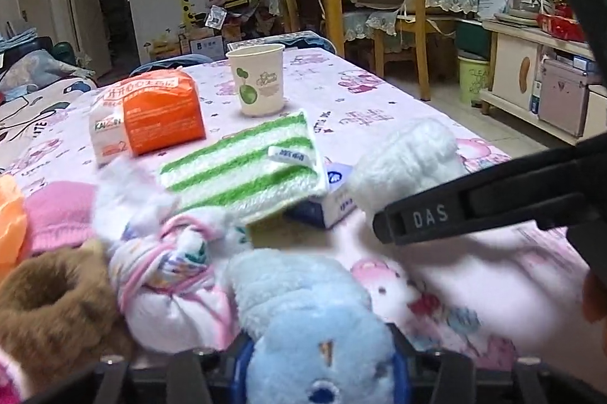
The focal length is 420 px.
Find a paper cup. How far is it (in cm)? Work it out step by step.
Pixel: (256, 67)
Edges: (234, 83), (283, 78)
Apparent size = sqrt((283 - 234)^2 + (83 - 78)^2) = 49 px
Actual size ≈ 5.4 cm
Depth = focal length * actual size / apparent size = 420 * 5.4 / 49 = 46.3 cm
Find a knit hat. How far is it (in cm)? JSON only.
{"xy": [61, 208], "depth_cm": 23.4}
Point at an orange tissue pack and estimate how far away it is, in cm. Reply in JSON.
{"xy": [147, 112], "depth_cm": 37.4}
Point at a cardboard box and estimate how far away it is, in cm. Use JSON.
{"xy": [324, 213], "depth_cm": 24.7}
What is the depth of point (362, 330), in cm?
10.9
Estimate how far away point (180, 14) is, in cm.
337.0
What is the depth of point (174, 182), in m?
0.263
